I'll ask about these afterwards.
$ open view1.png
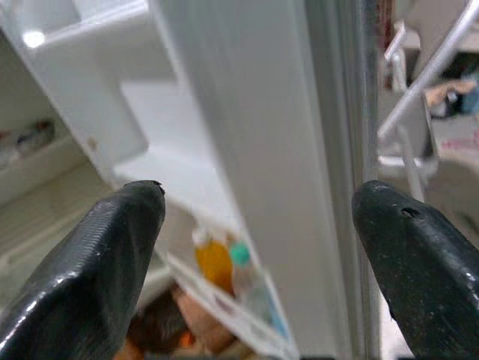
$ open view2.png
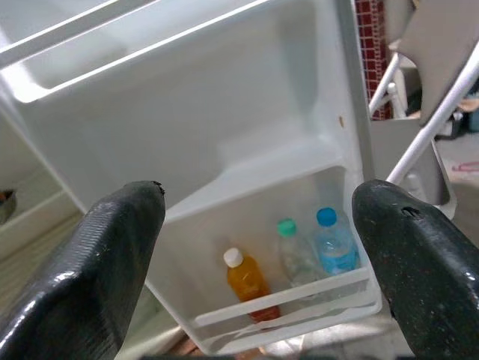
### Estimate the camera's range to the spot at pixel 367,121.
Close to 13.8in.

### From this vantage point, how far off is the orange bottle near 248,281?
Its depth is about 21.7in.

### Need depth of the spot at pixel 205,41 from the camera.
Depth: 12.9in.

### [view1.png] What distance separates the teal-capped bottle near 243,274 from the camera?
Depth: 18.7in.

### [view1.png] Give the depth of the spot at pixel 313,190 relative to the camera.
Depth: 11.0in.

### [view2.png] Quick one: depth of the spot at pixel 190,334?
Estimated at 22.2in.

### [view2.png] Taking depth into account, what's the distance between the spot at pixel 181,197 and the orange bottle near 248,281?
Straight line: 8.4in.

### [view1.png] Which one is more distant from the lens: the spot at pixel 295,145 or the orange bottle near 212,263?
The orange bottle near 212,263 lies farther out.

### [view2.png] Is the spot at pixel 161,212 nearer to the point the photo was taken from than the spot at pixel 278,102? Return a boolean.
True

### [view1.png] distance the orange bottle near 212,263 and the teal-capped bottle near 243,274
It's about 3.2in.

